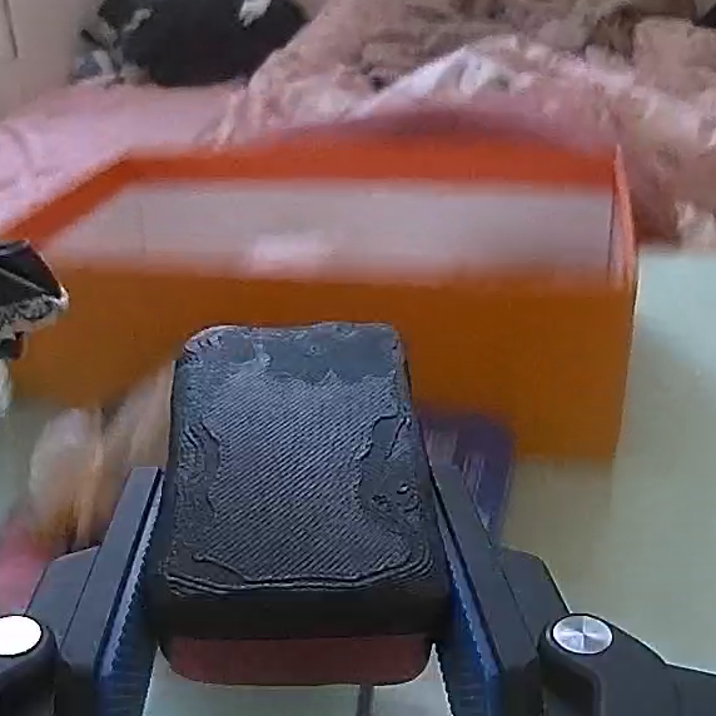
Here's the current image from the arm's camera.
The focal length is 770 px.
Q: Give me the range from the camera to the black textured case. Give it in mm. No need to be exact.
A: 94mm.
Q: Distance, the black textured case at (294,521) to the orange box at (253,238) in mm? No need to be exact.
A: 280mm.
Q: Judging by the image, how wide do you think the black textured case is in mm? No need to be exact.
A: 35mm.
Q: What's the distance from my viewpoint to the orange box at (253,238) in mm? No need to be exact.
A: 368mm.
